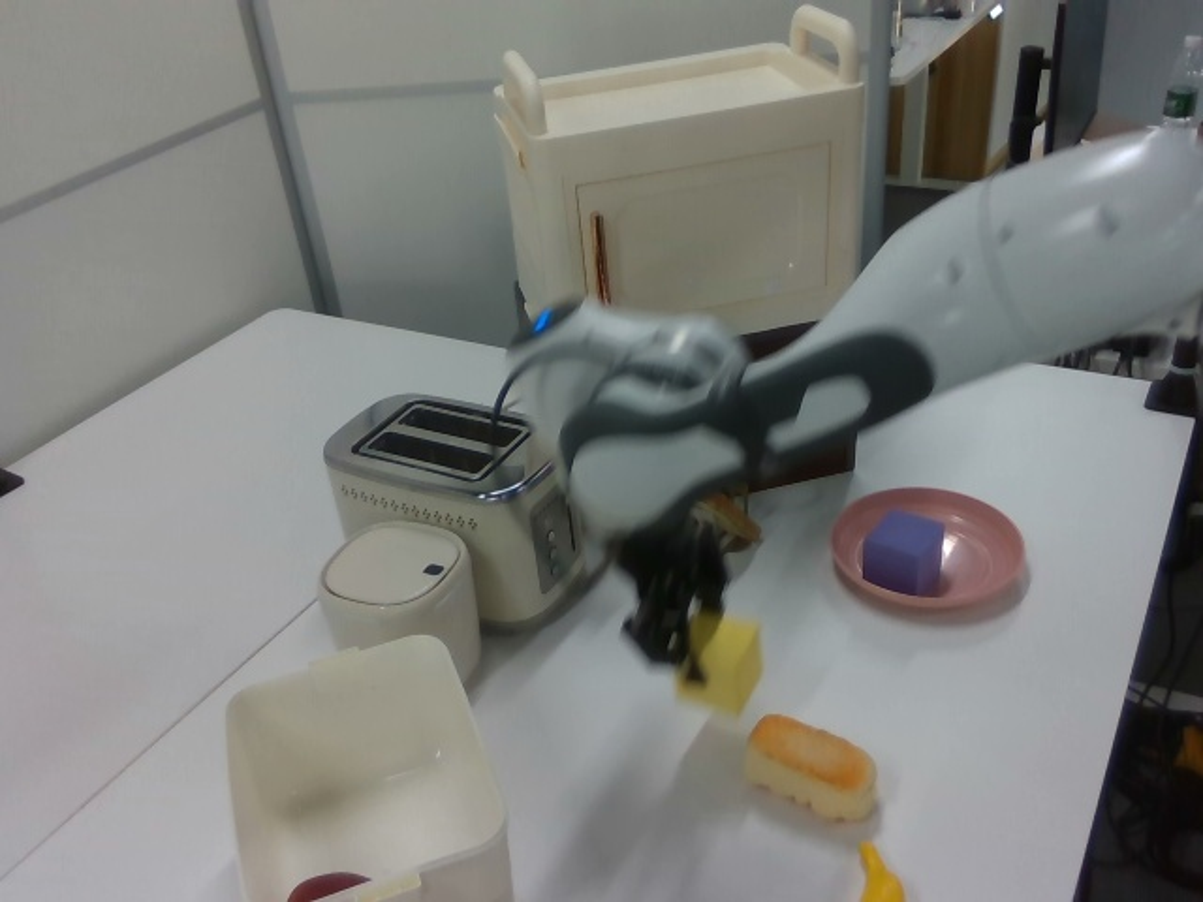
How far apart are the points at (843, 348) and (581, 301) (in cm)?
24.1
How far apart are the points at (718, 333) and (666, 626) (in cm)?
27.9
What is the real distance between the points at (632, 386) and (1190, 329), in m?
0.327
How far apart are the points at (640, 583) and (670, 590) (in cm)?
3.3
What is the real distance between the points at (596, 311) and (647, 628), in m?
0.260
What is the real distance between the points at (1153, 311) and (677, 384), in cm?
28.5
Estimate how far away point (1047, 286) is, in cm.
60.9
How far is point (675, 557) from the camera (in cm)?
91.0
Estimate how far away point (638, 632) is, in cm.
91.2
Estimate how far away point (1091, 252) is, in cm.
59.3
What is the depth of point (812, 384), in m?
0.661
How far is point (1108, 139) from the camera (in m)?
0.611
